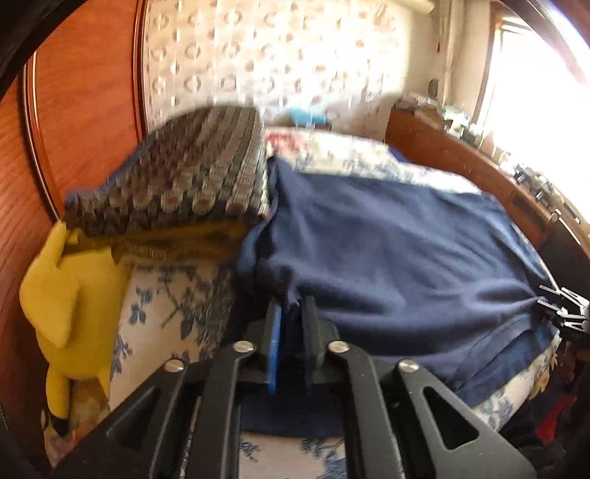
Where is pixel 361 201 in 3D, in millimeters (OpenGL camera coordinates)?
(82, 52, -261)

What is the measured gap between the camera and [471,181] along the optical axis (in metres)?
1.162

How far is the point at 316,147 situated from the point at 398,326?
45.25 inches

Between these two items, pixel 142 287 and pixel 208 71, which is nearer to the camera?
pixel 142 287

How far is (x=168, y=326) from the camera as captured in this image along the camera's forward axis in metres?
0.142

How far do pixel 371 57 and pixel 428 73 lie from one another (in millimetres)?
717

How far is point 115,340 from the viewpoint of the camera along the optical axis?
0.408ft

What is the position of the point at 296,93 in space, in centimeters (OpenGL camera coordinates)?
(2.8, 133.8, -167.5)

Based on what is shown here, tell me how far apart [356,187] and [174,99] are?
1.997 m

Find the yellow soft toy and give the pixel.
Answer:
(63,295)

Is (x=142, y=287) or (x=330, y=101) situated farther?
(x=330, y=101)

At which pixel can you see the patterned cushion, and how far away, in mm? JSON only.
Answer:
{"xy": [184, 173], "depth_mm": 173}

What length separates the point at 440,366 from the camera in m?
0.122

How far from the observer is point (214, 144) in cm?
22.0

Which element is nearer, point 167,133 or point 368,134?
point 167,133

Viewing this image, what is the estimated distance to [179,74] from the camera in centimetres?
131.1

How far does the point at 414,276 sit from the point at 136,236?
251 mm

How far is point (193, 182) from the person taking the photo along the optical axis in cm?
15.8

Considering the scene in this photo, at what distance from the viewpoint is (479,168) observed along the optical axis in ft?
3.508
